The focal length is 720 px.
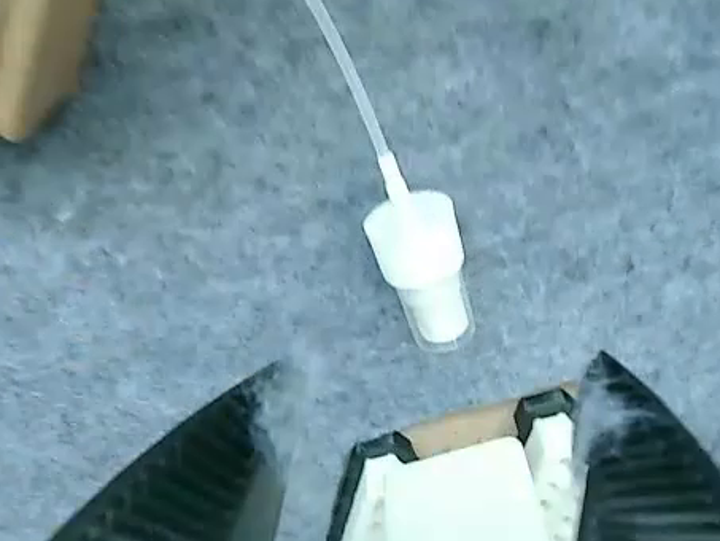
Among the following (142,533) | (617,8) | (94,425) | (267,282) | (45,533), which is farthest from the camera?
(45,533)

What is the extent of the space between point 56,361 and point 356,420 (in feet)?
0.310

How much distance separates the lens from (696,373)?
0.221 meters

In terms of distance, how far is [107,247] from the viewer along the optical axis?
197 millimetres

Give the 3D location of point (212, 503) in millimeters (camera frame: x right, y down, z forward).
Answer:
(-20, 32, 97)

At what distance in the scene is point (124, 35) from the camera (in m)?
0.171

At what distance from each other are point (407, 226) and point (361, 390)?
0.067 meters

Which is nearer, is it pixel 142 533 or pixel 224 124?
pixel 142 533

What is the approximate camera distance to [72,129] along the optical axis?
0.595 feet

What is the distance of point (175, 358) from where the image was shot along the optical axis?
0.215 meters

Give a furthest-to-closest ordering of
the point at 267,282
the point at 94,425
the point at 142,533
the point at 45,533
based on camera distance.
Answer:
1. the point at 45,533
2. the point at 94,425
3. the point at 267,282
4. the point at 142,533

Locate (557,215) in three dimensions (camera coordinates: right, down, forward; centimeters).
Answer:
(5.3, -1.5, 19.5)

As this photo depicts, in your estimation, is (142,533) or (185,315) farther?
(185,315)

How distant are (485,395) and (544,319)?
3.2cm

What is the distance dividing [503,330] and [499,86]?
0.235ft

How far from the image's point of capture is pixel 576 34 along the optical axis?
173mm

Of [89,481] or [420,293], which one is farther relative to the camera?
[89,481]

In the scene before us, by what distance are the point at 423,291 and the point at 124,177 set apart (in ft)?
0.276

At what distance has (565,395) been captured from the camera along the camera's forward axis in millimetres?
223

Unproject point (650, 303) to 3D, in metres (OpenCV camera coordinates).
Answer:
(0.083, 0.009, 0.209)

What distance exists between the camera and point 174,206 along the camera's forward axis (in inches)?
7.53

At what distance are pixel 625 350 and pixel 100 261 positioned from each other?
0.155 meters

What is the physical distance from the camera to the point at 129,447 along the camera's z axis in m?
0.232
